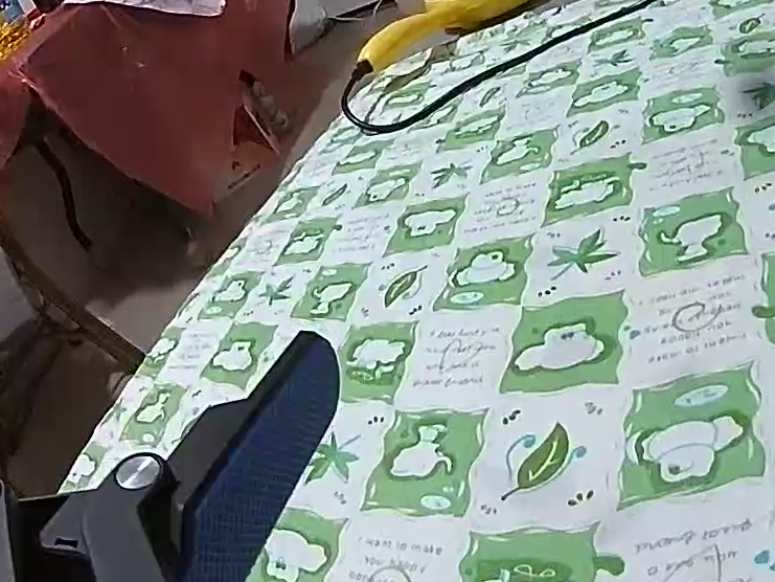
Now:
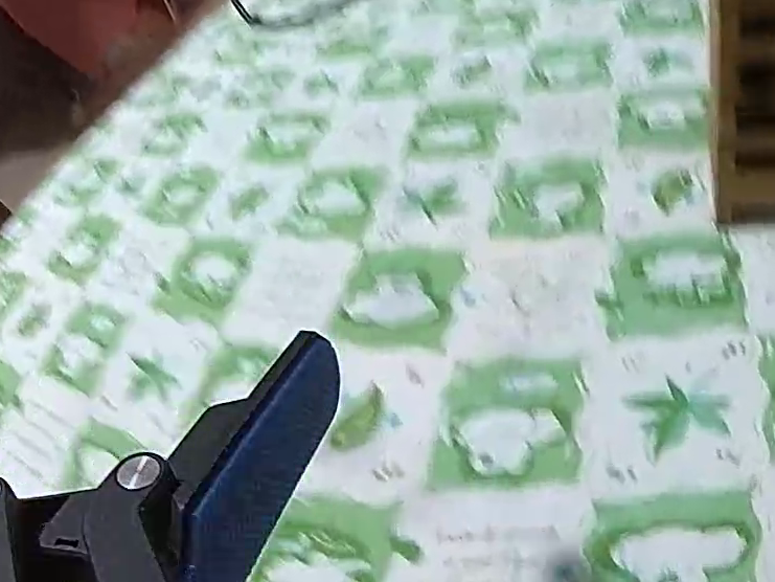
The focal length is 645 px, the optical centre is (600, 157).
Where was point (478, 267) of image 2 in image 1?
[637, 304]
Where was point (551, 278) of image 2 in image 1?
[708, 301]
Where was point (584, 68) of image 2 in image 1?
[696, 111]
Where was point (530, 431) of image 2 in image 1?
[713, 438]
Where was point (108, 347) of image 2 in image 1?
hidden
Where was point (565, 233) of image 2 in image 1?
[712, 260]
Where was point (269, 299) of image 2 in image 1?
[438, 369]
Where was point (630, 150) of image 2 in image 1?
[756, 175]
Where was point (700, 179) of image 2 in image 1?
out of view
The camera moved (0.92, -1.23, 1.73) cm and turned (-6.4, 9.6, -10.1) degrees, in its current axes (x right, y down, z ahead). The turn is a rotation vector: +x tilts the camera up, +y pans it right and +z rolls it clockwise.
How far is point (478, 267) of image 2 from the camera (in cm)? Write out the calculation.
Match in image 1: (637, 304)
Lens distortion: small
Without the rotation = (637, 304) rotated by (6.4, -9.6, 10.1) degrees = (510, 225)
Disparity in y = 225 - 267 = -42 px
Pixels from centre = 225 - 157 = 68 px
Depth = (focal length · move down - pixels from centre · move ahead) / disparity = (645 · (-1.23) - 68 · 1.73) / (-42) = (-793.35 - 117.64) / (-42) = -910.99 / (-42) = 21.7 cm
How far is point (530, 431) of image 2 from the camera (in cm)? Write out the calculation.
Match in image 1: (713, 438)
Lens distortion: too large to triangulate
Depth ≈ 17.1 cm
